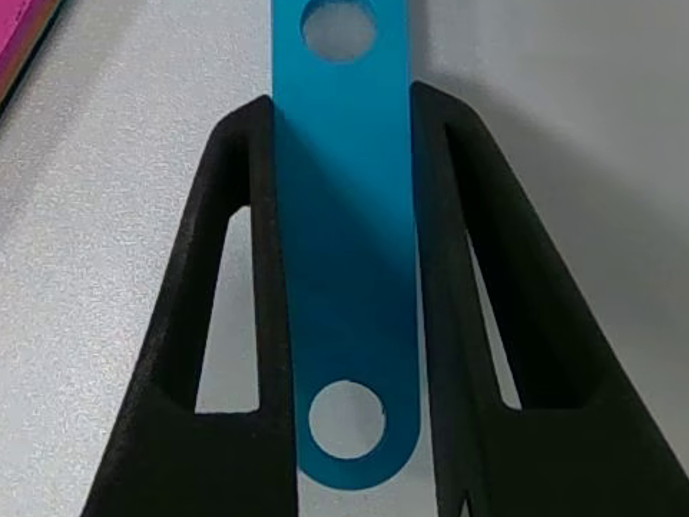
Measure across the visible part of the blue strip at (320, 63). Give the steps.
Actual size ~ 1.8 cm
Edge pixels: (271, 65), (410, 61)
Apparent size = sqrt((410 - 271)**2 + (65 - 61)**2) = 139 px
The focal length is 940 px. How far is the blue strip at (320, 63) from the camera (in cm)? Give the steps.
Distance from the camera = focal length * actual size / apparent size = 940 * 1.8 / 139 = 12.2 cm
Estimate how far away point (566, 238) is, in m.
0.13
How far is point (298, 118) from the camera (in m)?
0.12
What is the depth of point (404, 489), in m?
0.13
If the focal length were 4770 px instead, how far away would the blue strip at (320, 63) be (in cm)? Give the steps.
Distance from the camera = focal length * actual size / apparent size = 4770 * 1.8 / 139 = 61.8 cm
